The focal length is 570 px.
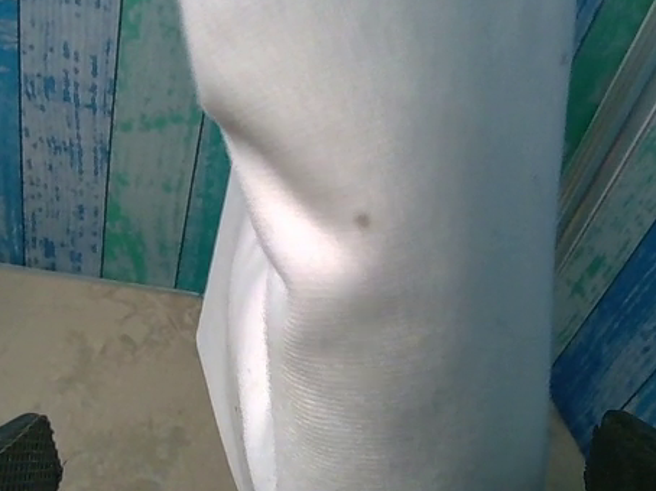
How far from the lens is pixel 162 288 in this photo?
63.0cm

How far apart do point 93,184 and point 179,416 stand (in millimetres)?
255

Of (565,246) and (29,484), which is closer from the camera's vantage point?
(29,484)

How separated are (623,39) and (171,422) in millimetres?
518

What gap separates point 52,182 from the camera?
1.796ft

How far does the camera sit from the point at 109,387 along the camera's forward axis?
1.441 feet

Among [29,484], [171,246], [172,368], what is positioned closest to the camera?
[29,484]

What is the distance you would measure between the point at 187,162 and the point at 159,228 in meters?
0.084

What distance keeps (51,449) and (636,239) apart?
55.9cm

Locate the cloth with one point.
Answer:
[385,195]

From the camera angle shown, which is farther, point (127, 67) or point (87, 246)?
point (87, 246)

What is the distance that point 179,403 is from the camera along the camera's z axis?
1.463ft

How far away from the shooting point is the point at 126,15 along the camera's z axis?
470 mm

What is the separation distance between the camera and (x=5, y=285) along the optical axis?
0.502 m

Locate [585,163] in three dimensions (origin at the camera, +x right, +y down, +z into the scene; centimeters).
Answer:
(25.9, -8.2, 57.5)

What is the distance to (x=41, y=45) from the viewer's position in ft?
1.563

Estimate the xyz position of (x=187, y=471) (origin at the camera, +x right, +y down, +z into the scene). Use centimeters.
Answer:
(-10.0, 16.1, 39.8)

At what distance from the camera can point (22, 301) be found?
19.33 inches
